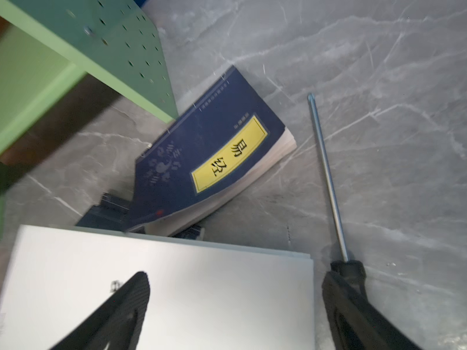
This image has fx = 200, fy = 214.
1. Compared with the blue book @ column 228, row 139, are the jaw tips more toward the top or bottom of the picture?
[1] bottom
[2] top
1
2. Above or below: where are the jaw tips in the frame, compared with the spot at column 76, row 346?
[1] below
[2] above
2
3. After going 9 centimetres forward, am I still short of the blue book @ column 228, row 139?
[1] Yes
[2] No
1
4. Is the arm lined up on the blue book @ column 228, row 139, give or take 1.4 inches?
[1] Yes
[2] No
1
